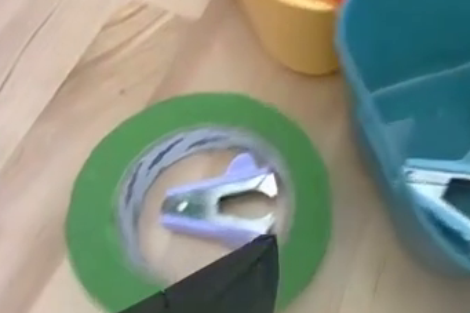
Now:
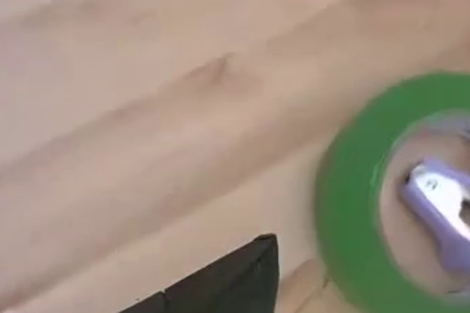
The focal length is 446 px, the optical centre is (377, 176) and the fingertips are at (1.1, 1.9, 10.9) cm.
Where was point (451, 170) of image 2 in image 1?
[199, 183]
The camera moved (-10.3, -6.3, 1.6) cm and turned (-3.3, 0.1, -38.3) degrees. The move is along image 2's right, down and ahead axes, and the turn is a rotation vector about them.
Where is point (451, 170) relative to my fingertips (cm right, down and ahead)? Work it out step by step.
In image 1: (199, 183)
Lens distortion: small
Corrected for the turn = (199, 183) rotated by (3.3, -0.1, 38.3) degrees = (239, 46)
Disparity in x = 239 - 451 = -212 px
Pixels from centre = 239 - 377 = -138 px
Depth = (focal length · move right - pixels from centre · move ahead) / disparity = (446 · (-10.3) - (-138) · 1.6) / (-212) = (-4593.8 - (-220.8)) / (-212) = -4373 / (-212) = 20.6 cm
Right of the camera = (x - centre x) · depth / focal length = (451 - 377) · 20.6 / 446 = 3.4 cm
Down from the camera = (y - centre y) · depth / focal length = (170 - 176) · 20.6 / 446 = -0.3 cm
Offset = (right, down, depth) - fingertips = (3.4, -0.3, 20.6) - (1.1, 1.9, 10.9) = (2.3, -2.2, 9.7) cm
Between the fingers? no
